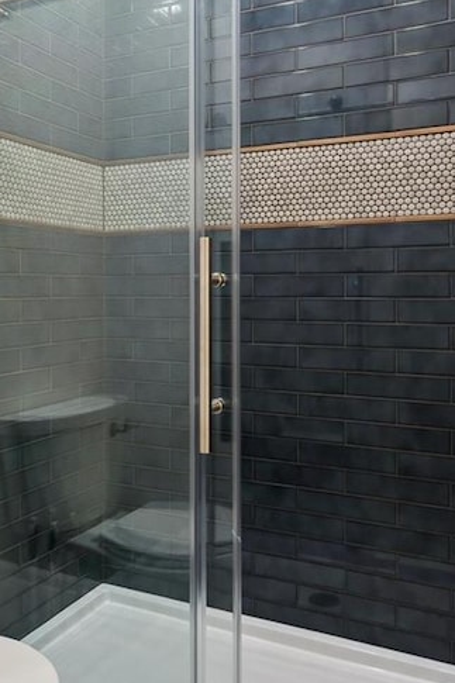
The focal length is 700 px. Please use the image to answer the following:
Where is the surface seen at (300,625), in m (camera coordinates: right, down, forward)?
(0.24, 0.95, 2.48)

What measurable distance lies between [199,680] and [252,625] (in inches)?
32.2

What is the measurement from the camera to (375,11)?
7.31 feet

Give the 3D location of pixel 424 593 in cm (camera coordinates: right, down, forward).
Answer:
(61, 78, 232)

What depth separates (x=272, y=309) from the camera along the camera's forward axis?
245 centimetres

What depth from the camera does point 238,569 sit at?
5.65ft

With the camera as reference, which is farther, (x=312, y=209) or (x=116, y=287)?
(x=312, y=209)

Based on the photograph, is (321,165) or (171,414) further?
(321,165)

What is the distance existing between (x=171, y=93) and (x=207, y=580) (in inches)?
45.8

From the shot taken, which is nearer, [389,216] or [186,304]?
[186,304]

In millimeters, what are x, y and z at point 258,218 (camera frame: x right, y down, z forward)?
(105, -436, 2438)

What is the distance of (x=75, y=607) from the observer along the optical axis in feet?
6.32

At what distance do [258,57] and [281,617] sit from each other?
1949mm

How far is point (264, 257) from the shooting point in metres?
2.44

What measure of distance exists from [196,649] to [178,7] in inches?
59.8

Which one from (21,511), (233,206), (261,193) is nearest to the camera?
(233,206)

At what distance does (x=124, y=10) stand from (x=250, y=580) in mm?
1914

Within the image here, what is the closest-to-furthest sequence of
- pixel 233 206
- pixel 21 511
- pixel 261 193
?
pixel 233 206, pixel 21 511, pixel 261 193

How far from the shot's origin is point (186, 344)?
167 centimetres

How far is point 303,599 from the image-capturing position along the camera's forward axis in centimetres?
248

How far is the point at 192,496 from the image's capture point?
5.50ft

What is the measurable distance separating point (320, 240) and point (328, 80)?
0.53 meters

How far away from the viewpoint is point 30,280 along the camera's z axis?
1933mm
